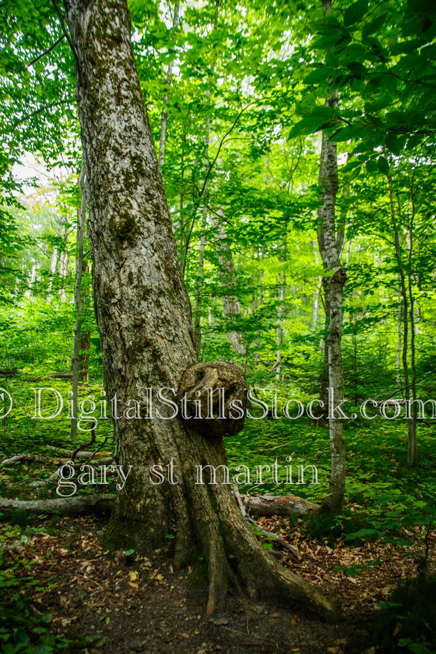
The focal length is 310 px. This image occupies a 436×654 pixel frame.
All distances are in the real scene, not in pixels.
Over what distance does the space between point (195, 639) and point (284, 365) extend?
9926 mm

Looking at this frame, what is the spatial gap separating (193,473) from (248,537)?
0.65m

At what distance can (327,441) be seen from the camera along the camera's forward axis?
604 centimetres

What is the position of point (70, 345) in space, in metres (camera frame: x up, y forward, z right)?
(-0.49, 8.20, -3.87)

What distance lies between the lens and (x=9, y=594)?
193 cm

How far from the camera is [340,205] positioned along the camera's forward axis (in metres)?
5.50

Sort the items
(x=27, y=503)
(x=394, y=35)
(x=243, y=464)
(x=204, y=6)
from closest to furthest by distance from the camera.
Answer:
(x=394, y=35) → (x=27, y=503) → (x=243, y=464) → (x=204, y=6)

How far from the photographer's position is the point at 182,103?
5.20 m

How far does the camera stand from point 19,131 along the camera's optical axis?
20.6ft

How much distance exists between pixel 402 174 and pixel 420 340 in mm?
7997

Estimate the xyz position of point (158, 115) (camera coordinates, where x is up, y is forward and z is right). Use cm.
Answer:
(454, 669, -128)

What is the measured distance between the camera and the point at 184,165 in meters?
5.62

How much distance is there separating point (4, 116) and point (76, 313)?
422cm

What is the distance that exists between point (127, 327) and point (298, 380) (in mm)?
7401

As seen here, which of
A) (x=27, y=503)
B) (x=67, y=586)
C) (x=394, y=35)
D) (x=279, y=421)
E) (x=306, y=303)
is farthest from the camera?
(x=306, y=303)

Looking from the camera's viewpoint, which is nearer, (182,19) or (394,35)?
(394,35)

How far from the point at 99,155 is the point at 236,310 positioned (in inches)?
283

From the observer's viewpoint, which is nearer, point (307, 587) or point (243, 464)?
point (307, 587)

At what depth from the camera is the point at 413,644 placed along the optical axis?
5.06ft

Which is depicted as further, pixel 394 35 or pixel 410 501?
pixel 410 501

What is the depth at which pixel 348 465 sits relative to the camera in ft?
16.6

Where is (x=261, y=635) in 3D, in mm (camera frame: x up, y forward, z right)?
(-1914, 1934, 268)

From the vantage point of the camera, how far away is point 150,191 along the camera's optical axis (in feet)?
9.48
